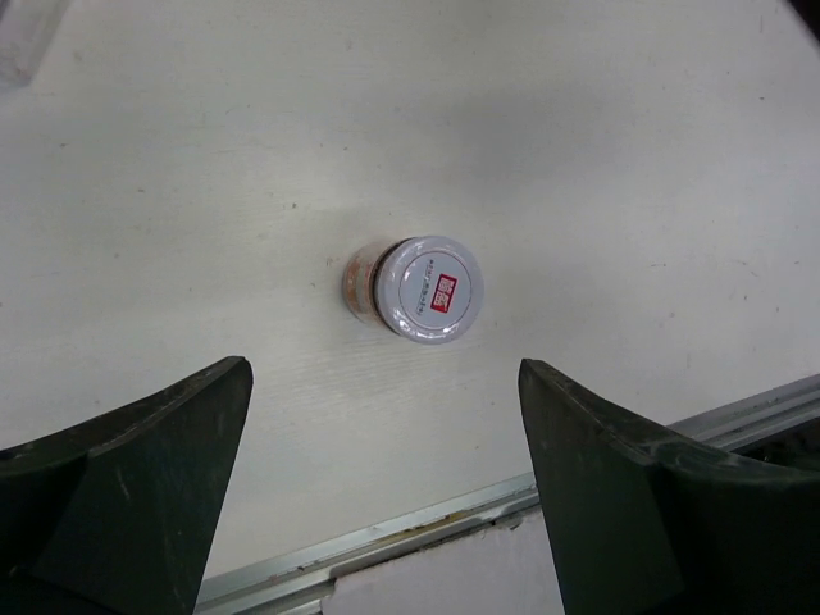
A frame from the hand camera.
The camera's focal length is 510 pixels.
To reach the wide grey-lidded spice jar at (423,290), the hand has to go right.
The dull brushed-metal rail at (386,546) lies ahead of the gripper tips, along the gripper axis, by 2.5 cm.
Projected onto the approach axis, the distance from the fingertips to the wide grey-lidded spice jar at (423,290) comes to 10.5 cm.
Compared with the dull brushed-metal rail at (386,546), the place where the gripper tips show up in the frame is higher.
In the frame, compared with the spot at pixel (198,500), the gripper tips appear higher.
